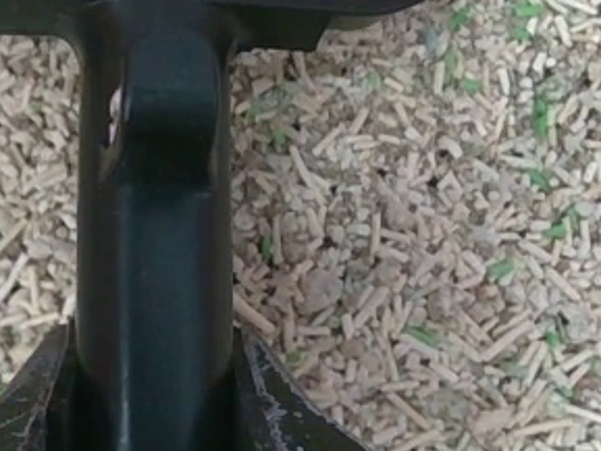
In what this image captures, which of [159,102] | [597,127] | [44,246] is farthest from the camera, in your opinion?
[597,127]

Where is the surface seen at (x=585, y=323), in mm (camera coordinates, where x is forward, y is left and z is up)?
(176, -53, -18)

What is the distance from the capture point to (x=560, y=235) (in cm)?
17.9

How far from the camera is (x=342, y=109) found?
0.575 ft

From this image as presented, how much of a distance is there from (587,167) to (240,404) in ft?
0.315

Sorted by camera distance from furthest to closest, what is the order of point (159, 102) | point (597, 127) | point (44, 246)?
point (597, 127), point (44, 246), point (159, 102)

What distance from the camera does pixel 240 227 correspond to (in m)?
0.169

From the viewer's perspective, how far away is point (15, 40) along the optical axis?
0.166 metres

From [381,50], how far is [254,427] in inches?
3.67

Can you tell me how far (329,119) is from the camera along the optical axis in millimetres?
175

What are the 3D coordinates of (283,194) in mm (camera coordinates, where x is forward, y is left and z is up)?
(171, 4, 6)

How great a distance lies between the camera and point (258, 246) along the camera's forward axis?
169 millimetres

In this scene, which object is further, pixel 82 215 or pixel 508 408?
pixel 508 408

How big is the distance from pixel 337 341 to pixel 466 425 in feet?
0.092

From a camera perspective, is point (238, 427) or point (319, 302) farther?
point (319, 302)

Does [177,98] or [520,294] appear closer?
[177,98]

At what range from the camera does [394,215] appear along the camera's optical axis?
6.88 inches

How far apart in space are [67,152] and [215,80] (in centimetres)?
5.9

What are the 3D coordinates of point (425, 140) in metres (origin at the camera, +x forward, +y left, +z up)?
(0.177, -0.023, 0.016)

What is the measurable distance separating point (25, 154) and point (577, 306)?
10.7 cm

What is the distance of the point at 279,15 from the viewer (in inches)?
5.44

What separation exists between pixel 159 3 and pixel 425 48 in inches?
2.58

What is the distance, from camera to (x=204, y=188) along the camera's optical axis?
0.124m
